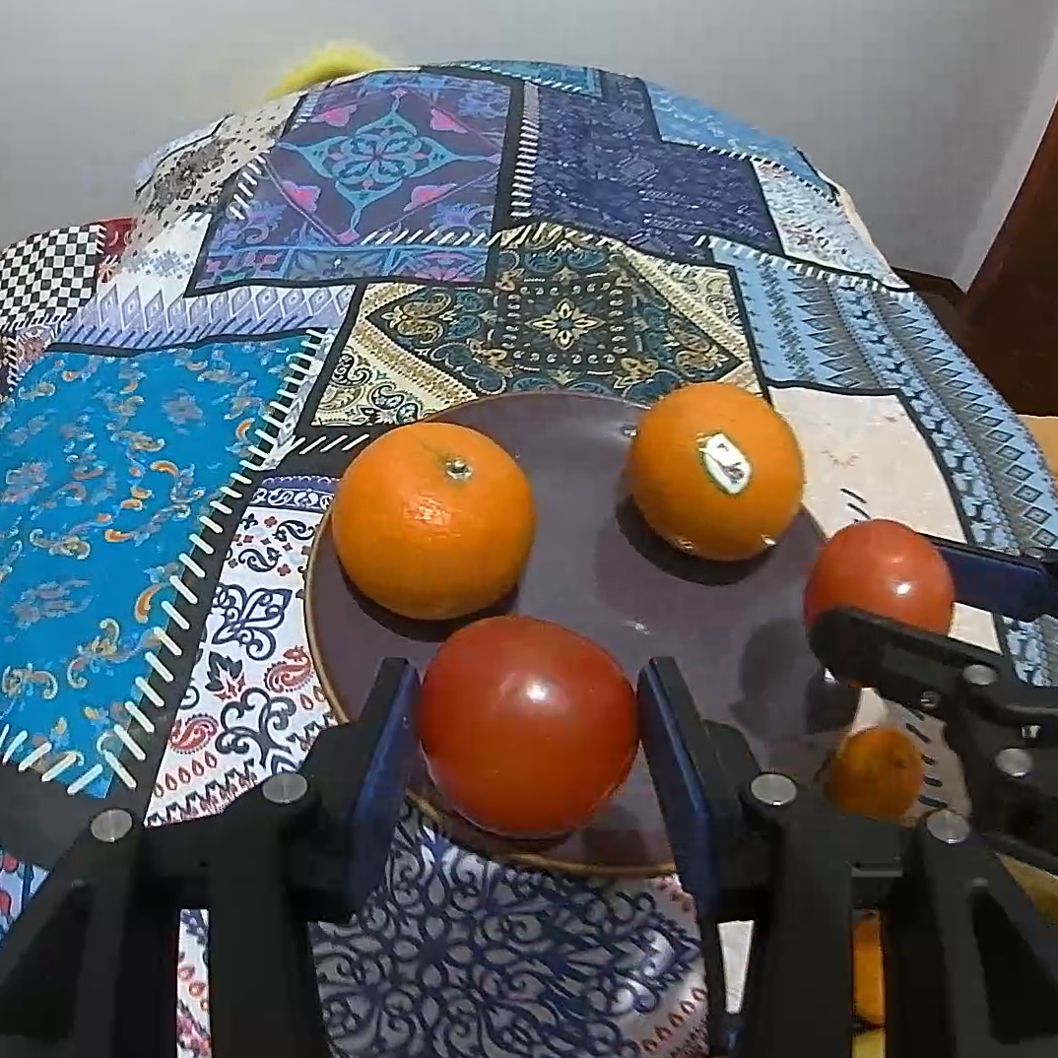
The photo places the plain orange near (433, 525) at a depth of 17 cm.
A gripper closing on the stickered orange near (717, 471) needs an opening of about 6 cm.
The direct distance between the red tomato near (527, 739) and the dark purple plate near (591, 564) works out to 12 cm.
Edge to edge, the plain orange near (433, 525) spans 6 cm.
